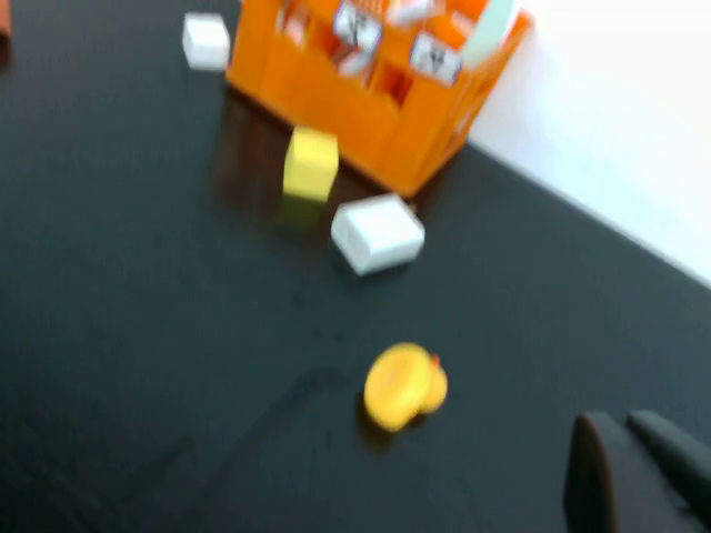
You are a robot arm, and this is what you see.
When the spot at x=373, y=433 and the spot at x=561, y=227 are compared by camera distance, the farther is the spot at x=561, y=227.
The camera is separated from the yellow duck at x=402, y=384 by 39.0 cm.
The distance between the lens and the spot at x=34, y=440 is 34.1 cm.
The distance between the camera and the spot at x=426, y=408 comes out to 41.0 cm.
